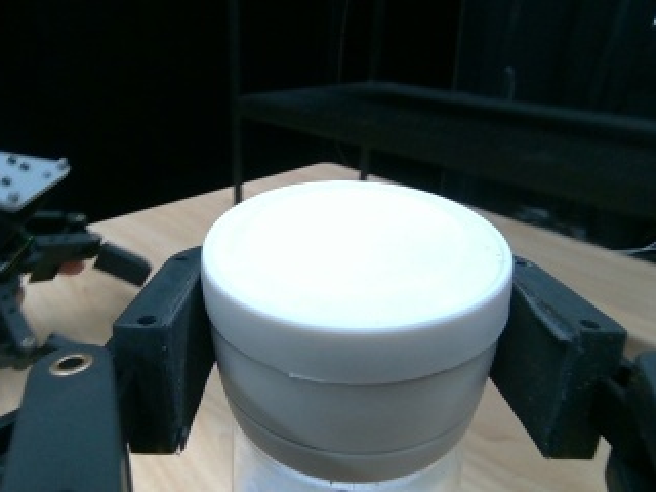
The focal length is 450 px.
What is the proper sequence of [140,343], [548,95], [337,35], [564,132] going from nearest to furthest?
[140,343] < [564,132] < [337,35] < [548,95]

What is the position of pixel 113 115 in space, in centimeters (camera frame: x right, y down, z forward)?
(-47.2, -28.7, 95.7)

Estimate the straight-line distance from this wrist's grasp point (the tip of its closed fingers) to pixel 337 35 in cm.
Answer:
138.6

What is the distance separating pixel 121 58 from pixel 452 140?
2.982 feet

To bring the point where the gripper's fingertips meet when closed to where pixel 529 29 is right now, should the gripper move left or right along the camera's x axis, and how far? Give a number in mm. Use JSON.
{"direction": "right", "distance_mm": 810}

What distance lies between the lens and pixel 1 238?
0.767 ft

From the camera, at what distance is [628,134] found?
11.79 inches

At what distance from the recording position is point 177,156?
110.4 centimetres

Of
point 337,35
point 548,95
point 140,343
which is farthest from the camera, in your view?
point 548,95

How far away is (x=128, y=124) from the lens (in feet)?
3.24

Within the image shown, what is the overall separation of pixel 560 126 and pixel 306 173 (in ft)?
1.11

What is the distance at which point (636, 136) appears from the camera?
11.52 inches

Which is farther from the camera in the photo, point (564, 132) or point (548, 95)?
point (548, 95)

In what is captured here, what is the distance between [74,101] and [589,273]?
95.2cm

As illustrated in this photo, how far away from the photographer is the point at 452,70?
51.98 inches

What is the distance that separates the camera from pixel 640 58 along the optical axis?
1666 millimetres

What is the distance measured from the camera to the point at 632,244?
1666mm

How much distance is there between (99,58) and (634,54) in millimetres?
1804

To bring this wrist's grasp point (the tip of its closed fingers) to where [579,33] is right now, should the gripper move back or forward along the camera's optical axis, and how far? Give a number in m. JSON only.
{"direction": "forward", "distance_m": 1.677}

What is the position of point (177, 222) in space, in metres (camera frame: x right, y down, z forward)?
(-0.153, -0.024, 0.446)

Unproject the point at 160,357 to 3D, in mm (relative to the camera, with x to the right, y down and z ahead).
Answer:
(-27, 18, 70)

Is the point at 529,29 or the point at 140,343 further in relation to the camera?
the point at 529,29

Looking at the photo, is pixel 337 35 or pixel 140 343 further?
pixel 337 35

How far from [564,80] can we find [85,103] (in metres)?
1.81

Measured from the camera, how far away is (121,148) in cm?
99.6

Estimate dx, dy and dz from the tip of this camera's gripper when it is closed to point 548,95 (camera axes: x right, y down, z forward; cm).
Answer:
(93.4, -64.9, 182.4)

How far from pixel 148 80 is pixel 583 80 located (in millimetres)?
1678
